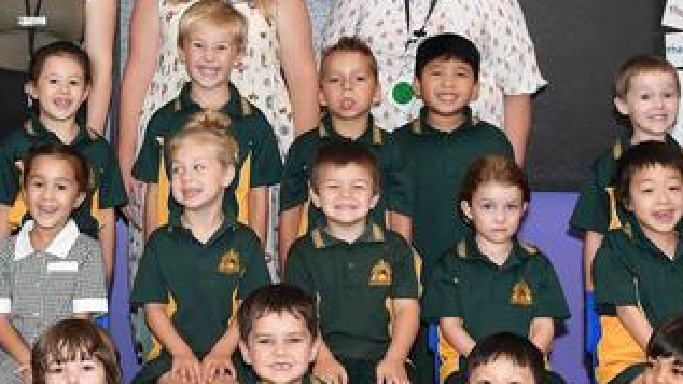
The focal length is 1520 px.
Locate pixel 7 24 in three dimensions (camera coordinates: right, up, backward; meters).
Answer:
(-0.95, 0.48, -4.29)

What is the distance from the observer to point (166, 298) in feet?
12.5

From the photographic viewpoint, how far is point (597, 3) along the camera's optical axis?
5.01m

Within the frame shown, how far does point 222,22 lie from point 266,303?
0.94m

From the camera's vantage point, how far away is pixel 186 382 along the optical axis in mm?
3639

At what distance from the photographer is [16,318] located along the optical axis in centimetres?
378

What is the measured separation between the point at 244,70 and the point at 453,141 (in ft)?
2.02

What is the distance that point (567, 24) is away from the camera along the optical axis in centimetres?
502

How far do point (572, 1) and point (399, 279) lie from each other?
1566mm

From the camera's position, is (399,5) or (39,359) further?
(399,5)

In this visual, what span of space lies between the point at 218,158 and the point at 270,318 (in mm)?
547

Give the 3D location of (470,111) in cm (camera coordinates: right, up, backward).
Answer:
(35, 22, -424)

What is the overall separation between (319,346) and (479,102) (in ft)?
3.56

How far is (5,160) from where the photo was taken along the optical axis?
400 cm

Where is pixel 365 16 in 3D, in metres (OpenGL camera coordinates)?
(0.07, 0.51, -4.46)

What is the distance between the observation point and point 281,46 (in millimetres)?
4310

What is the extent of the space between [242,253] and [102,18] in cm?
92

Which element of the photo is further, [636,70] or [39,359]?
[636,70]

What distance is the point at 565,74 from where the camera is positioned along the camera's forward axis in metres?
5.04

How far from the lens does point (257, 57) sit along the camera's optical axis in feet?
14.0
